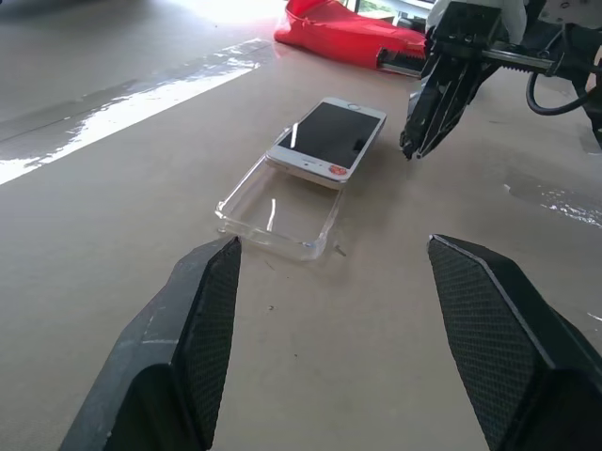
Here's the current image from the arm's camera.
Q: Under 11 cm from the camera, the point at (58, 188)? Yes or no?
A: no
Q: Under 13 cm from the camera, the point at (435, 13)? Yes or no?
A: no
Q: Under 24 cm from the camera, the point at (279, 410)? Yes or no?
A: yes
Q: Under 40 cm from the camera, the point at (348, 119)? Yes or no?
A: yes
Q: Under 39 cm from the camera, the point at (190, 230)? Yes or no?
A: yes
